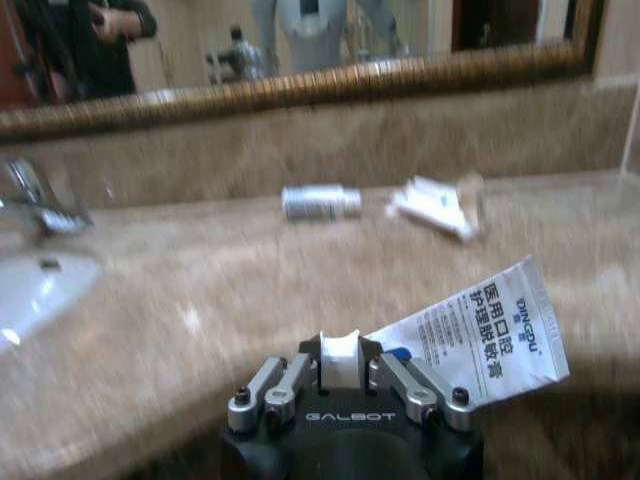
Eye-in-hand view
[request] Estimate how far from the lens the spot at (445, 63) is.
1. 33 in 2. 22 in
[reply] 2
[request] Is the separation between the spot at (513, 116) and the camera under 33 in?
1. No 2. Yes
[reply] 2
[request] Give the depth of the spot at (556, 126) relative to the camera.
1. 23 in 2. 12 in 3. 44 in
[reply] 1
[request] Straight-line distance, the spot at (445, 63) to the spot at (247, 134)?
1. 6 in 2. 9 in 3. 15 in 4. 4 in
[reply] 3
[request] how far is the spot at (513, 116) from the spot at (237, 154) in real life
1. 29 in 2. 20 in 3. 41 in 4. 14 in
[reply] 2
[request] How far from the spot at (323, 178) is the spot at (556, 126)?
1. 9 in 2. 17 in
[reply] 2
